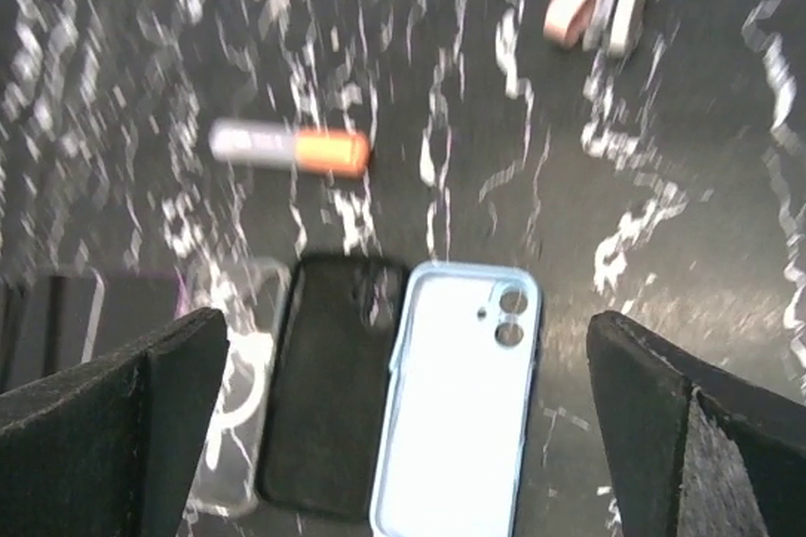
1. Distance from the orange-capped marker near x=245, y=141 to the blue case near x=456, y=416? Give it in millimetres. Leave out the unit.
230
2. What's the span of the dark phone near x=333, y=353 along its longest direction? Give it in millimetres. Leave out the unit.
149
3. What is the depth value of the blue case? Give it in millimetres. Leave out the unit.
344
